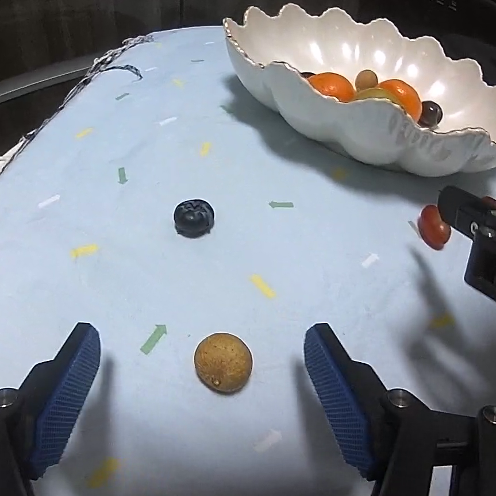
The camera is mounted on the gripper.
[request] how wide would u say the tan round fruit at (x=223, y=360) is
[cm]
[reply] 2.2 cm.
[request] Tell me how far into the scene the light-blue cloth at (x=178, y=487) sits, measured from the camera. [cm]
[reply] 10.6 cm.
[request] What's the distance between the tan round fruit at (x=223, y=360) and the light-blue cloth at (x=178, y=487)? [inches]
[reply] 2.1 in.
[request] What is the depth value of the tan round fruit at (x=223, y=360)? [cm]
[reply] 12.6 cm.
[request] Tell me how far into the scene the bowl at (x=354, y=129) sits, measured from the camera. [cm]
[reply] 18.9 cm.
